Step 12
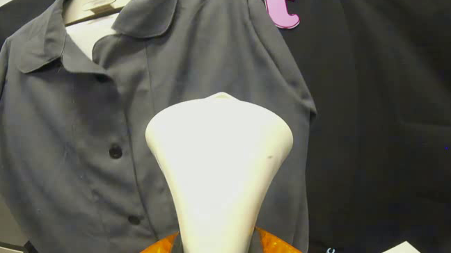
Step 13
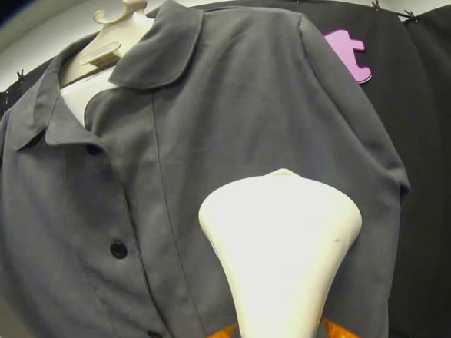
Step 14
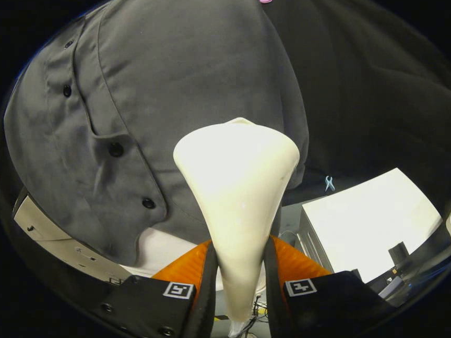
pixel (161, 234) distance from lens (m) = 0.216
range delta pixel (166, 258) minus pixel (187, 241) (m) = 0.032
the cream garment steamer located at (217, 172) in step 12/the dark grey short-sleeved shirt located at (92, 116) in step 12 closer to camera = cream garment steamer
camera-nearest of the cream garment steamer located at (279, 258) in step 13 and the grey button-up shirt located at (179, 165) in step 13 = cream garment steamer
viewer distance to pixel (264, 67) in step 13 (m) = 0.190
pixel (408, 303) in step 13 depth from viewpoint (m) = 0.783
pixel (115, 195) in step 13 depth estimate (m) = 0.188
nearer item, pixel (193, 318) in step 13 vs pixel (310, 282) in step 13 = pixel (310, 282) in step 13
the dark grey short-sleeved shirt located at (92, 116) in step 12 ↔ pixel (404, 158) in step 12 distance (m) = 1.147
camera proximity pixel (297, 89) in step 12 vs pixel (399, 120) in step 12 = pixel (297, 89) in step 12
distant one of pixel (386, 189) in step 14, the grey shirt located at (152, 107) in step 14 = pixel (386, 189) in step 14
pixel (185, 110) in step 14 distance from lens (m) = 0.134
